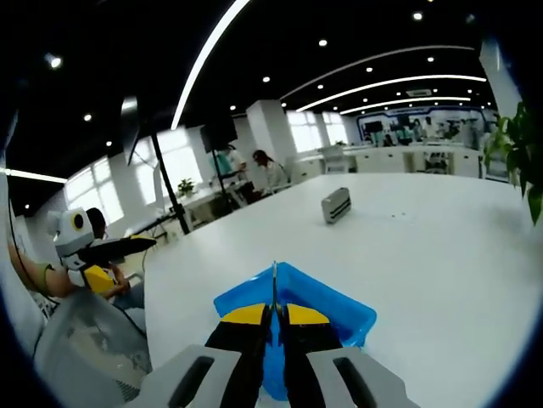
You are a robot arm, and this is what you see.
### Need to know the nearer one: the surface at x=242, y=274 or the container seen at x=339, y=297.
The container seen at x=339, y=297 is closest.

### Distance from the container seen at x=339, y=297 to the surface at x=418, y=182 (feet)?
I'd say 2.3 ft.

### Depth reading at the surface at x=135, y=196 (feet)?
Close to 10.4 ft.

### I want to know how far the surface at x=418, y=182 is from the camera. Report lengths in feet.
It's about 1.9 ft away.

### How far is the surface at x=159, y=182 from me, looking through this camera (feet)?
It's about 2.3 ft away.

